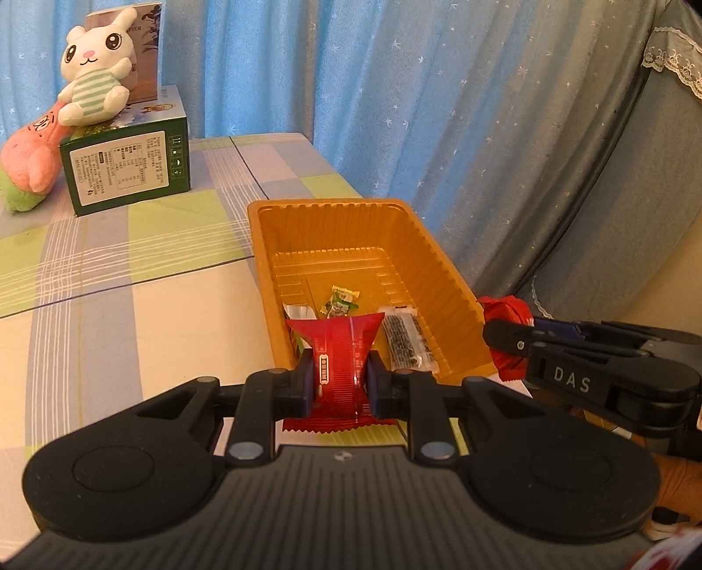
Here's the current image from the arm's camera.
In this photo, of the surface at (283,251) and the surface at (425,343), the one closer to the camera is the surface at (425,343).
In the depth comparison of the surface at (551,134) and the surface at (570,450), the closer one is the surface at (570,450).
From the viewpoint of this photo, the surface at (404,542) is 3.7cm away.
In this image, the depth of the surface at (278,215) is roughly 38.6cm.
